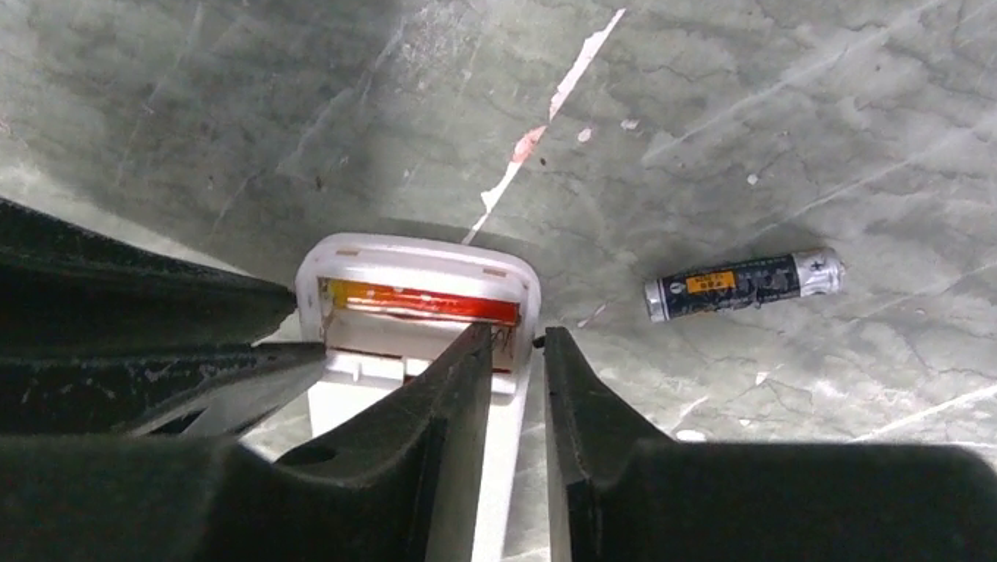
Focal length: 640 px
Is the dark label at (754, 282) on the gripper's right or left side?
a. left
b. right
b
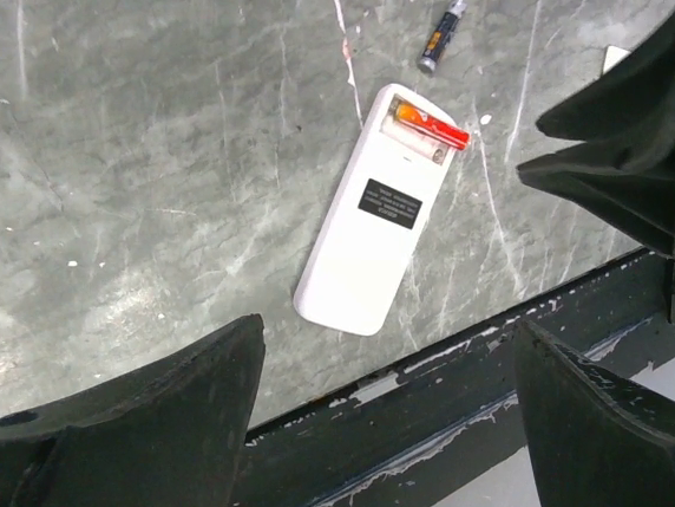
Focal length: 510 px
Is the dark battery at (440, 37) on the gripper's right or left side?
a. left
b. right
b
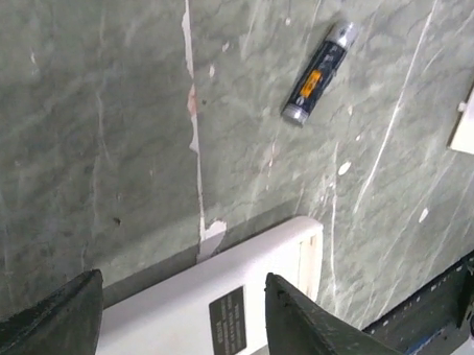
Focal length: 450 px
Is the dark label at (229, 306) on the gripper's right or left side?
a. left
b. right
b
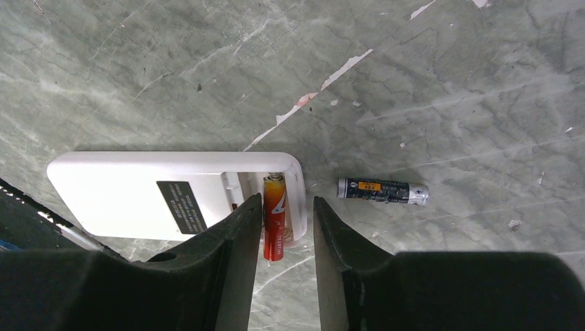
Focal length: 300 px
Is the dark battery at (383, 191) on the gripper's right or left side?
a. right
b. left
a
